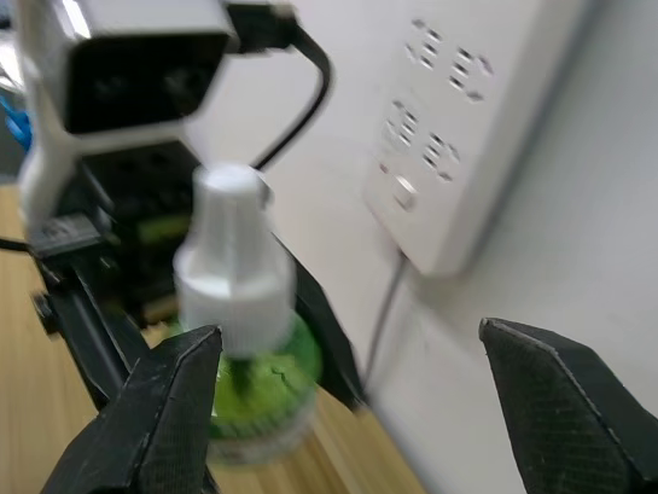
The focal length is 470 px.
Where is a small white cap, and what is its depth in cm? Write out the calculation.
Location: (234, 272)
Opposite edges: (174, 260), (291, 260)
Apparent span = 291 - 174 = 117 px
Actual span ≈ 2.8 cm
Distance from the camera = focal length · actual span / apparent span = 470 · 2.8 / 117 = 11.2 cm
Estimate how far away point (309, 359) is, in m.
0.13
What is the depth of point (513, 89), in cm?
19.1
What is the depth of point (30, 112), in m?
0.13
